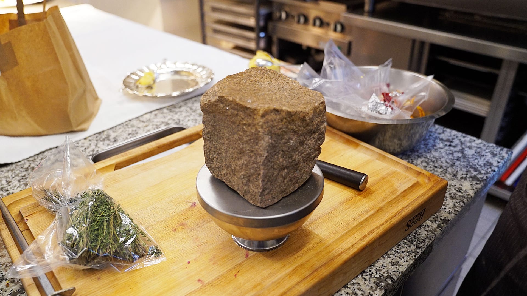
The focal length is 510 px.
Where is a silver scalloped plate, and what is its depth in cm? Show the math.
Location: (169, 79)
Endpoints: (123, 84), (213, 74)
Span in the image = √((213 - 123)² + (84 - 74)²) = 91 px
Real span ≈ 23.4 cm
Distance from the camera = focal length × real span / span in the image = 510 × 23.4 / 91 = 131.1 cm
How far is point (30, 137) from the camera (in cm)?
105.6
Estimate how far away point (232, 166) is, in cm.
69.4
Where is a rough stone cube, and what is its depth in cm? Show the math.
Location: (262, 134)
Endpoints: (252, 68), (272, 203)
Span in the image = √((272 - 252)² + (203 - 68)²) = 136 px
Real span ≈ 18.0 cm
Distance from the camera = focal length × real span / span in the image = 510 × 18.0 / 136 = 67.5 cm
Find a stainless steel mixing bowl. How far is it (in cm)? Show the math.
Location: (395, 128)
Endpoints: (329, 125), (453, 97)
Span in the image = √((453 - 329)² + (125 - 97)²) = 127 px
Real span ≈ 24.4 cm
Distance from the camera = focal length × real span / span in the image = 510 × 24.4 / 127 = 98.0 cm
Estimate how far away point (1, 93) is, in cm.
95.1
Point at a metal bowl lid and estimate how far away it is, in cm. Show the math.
Location: (255, 214)
Endpoints: (198, 201), (319, 202)
Span in the image = √((319 - 198)² + (202 - 201)²) = 121 px
Real span ≈ 16.4 cm
Distance from the camera = focal length × real span / span in the image = 510 × 16.4 / 121 = 69.1 cm
